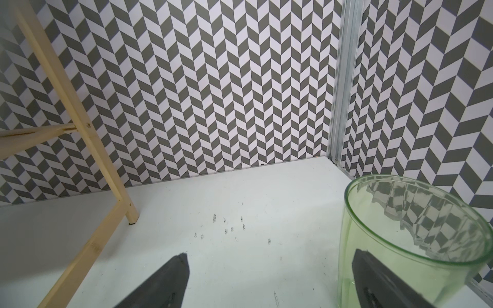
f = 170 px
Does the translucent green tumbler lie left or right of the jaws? right
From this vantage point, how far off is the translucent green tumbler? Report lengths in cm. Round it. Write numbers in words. nine centimetres
